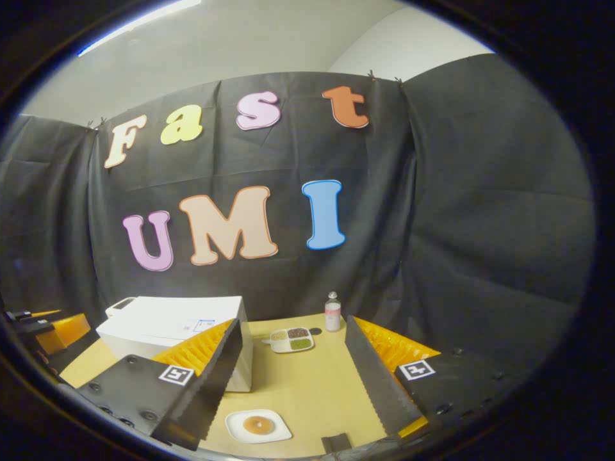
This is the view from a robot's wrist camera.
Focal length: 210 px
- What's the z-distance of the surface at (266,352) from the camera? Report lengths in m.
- 0.597 m.
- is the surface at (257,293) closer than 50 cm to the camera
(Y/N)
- N.
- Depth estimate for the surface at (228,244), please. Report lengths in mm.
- 768 mm.
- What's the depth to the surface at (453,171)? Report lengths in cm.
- 61.9 cm.
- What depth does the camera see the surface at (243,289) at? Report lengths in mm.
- 801 mm.
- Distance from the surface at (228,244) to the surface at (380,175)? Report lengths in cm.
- 72.7 cm.
